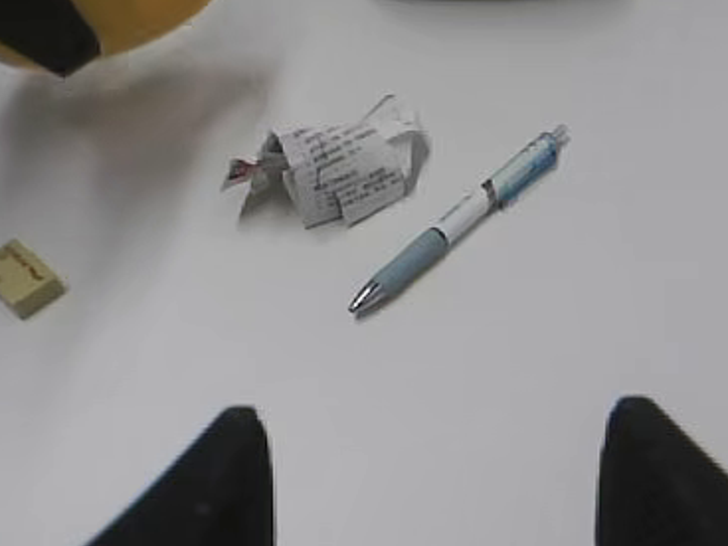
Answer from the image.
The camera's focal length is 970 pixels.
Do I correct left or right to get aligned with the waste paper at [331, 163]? Left.
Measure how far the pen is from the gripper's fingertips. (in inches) 12.2 inches.
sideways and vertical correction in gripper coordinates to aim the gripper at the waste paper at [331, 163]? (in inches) 1.6 inches to the left; 2.2 inches down.
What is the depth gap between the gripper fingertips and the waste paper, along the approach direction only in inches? 11.8 inches.
